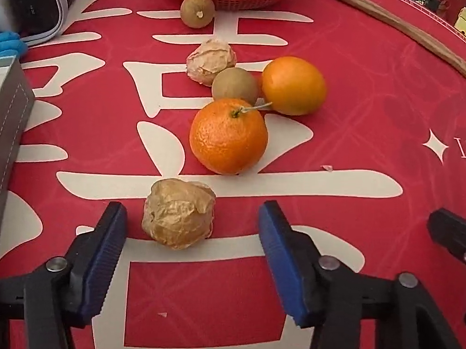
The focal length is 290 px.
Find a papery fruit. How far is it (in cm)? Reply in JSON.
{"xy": [179, 213], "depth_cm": 10.1}
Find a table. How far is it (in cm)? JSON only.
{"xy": [362, 79], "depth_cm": 17.9}
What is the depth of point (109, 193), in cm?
13.1
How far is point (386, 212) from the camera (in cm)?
12.1
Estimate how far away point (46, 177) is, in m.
0.137
